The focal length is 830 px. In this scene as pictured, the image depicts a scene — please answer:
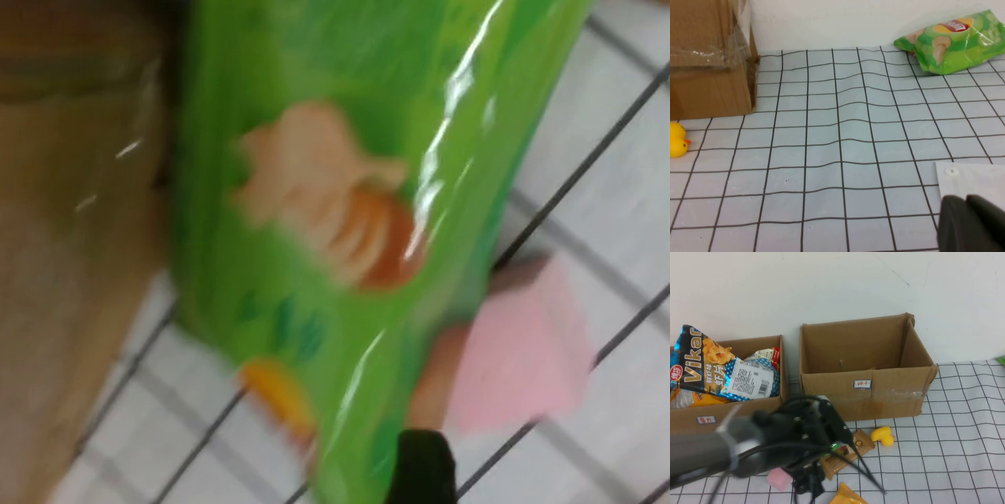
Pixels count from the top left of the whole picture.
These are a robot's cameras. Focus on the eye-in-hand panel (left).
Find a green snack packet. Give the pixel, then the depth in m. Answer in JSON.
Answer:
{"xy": [347, 179], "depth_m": 0.170}

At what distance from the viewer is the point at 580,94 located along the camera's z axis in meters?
0.226

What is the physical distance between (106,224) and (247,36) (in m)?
0.091

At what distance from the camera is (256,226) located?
18.2 cm

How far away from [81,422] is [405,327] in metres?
0.193

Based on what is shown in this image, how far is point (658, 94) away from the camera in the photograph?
218 millimetres

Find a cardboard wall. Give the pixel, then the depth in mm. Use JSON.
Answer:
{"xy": [18, 291], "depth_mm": 225}

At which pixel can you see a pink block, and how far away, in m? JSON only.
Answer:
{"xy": [519, 353], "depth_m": 0.211}

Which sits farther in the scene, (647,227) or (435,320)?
(647,227)

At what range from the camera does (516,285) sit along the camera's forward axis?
0.211m

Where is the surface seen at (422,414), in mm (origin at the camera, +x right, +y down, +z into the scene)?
(21, 39, 197)

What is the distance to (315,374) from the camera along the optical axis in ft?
0.592

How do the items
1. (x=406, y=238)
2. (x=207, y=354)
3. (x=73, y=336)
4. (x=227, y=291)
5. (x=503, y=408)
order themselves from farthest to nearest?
1. (x=207, y=354)
2. (x=73, y=336)
3. (x=503, y=408)
4. (x=227, y=291)
5. (x=406, y=238)

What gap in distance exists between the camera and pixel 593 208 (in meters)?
0.230

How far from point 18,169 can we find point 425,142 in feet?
0.307

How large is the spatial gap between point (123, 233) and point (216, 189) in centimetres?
7.6

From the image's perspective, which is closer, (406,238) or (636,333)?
(406,238)

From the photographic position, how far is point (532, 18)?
0.162 metres

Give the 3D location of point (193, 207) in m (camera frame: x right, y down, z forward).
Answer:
(-0.034, -0.011, 0.202)

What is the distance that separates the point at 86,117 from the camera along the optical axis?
0.663 feet
